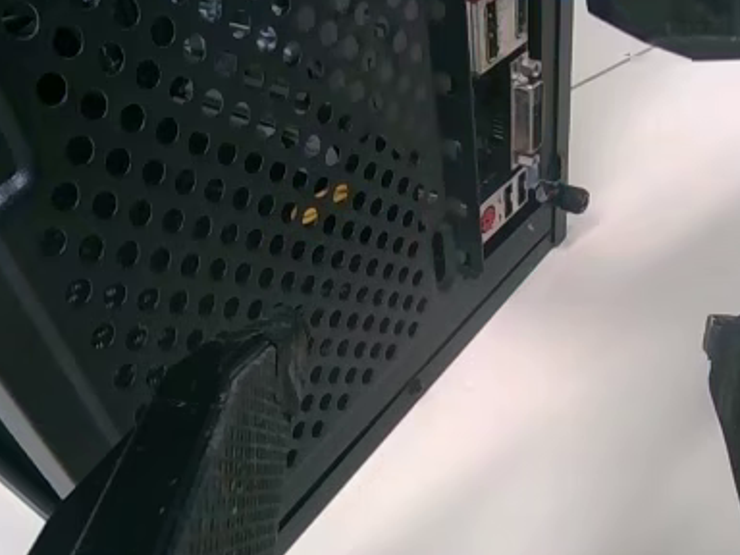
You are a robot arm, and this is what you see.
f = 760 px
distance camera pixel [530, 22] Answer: approx. 22.0 cm
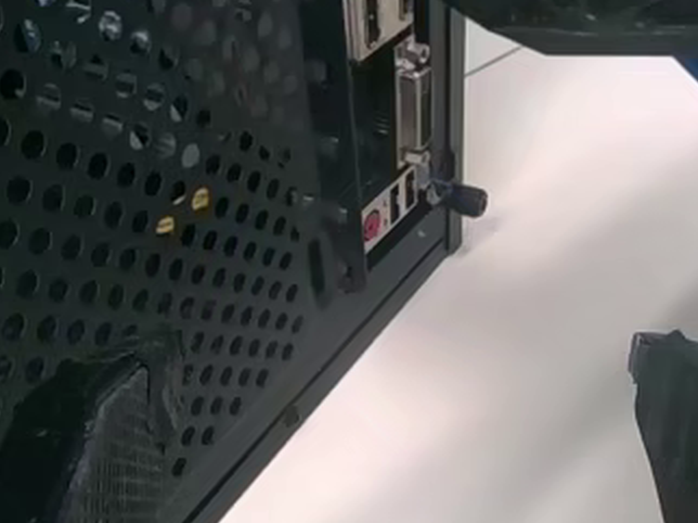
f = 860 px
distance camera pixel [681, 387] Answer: approx. 9.0 cm
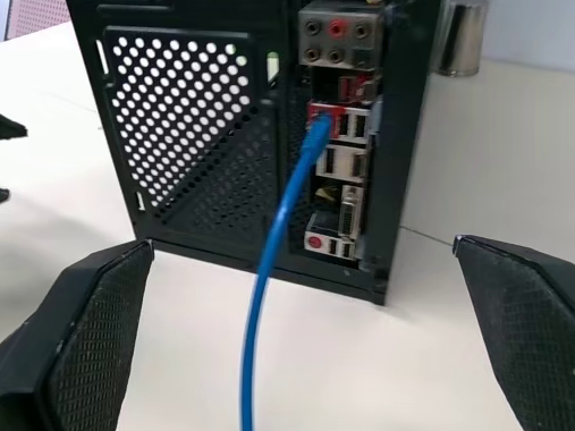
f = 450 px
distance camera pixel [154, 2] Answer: approx. 20.9 cm
